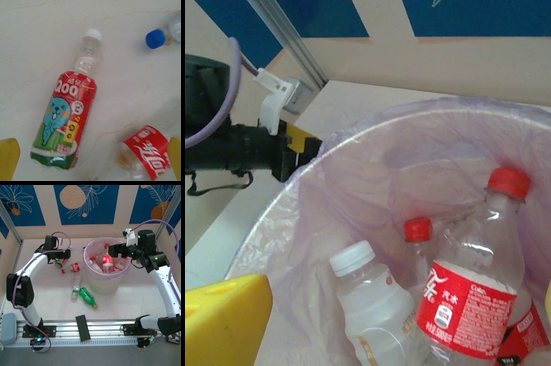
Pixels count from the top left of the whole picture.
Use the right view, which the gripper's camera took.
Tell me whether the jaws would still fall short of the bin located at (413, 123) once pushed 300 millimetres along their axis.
no
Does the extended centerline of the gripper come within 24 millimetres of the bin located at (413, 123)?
yes
